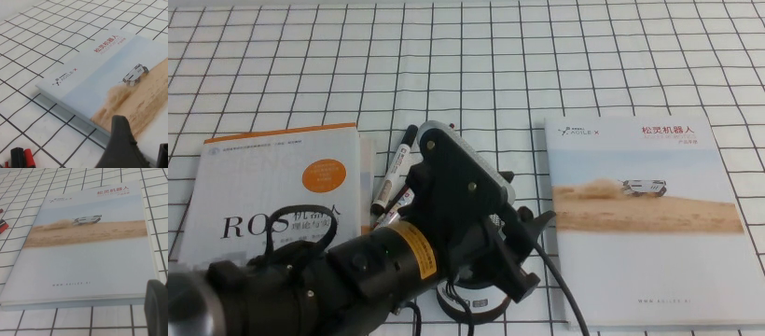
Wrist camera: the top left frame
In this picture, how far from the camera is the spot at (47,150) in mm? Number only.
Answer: 271
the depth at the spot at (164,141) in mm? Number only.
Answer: 246
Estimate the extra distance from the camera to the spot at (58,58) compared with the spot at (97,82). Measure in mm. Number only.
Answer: 88
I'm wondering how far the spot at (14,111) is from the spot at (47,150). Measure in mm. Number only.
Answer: 93
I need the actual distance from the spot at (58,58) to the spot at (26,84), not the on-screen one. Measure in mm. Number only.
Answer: 83
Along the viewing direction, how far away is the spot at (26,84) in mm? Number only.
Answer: 369
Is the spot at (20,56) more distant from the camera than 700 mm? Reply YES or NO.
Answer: NO.
